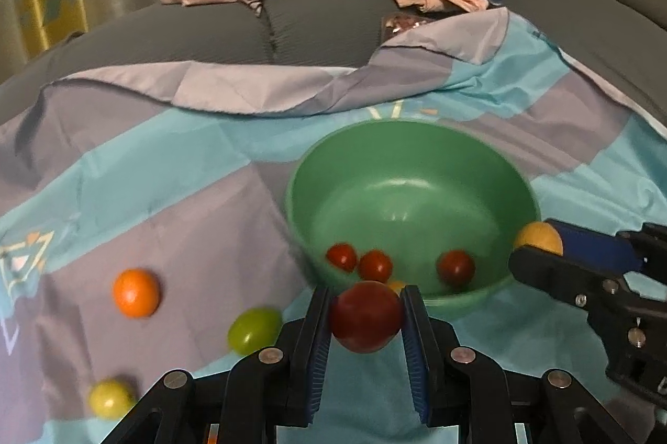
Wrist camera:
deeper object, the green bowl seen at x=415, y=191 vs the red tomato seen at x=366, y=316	the green bowl
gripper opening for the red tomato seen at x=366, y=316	2.5 cm
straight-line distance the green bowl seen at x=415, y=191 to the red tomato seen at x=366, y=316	25.3 cm
